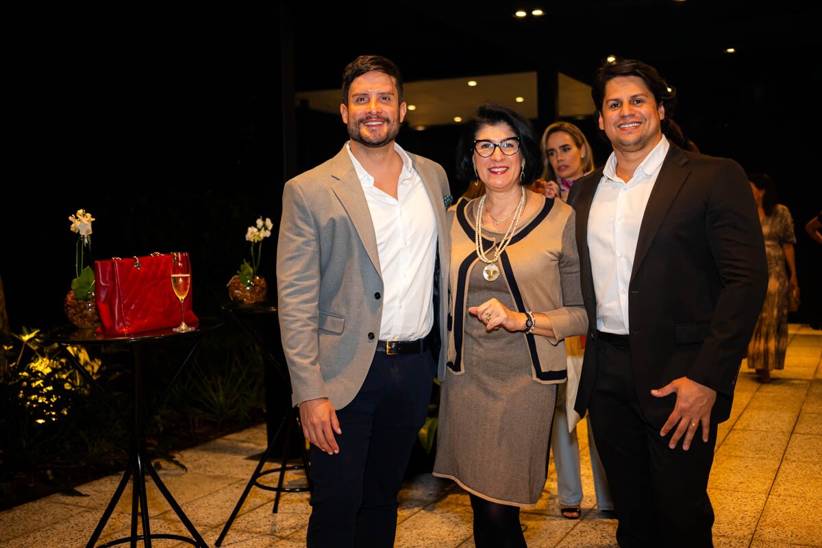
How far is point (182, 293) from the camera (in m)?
3.062
